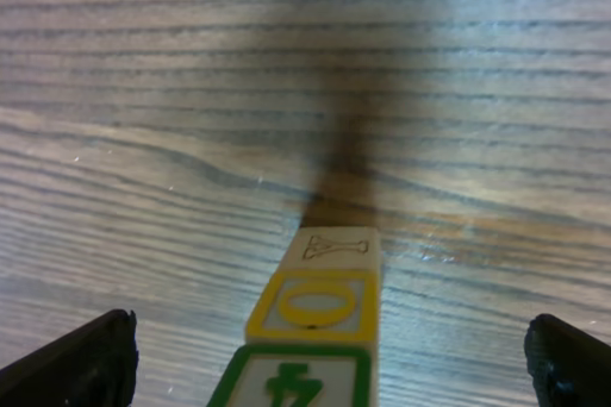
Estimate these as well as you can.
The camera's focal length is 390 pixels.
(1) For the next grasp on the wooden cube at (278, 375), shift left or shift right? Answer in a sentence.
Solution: For the wooden cube at (278, 375), it's left.
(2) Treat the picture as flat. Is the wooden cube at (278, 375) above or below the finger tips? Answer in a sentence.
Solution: The wooden cube at (278, 375) appears below the finger tips in the picture.
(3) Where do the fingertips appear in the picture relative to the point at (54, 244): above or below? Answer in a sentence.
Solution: The fingertips appear below the point at (54, 244) in the picture.
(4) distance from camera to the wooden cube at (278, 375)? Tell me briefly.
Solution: Approximately 7.5 cm.
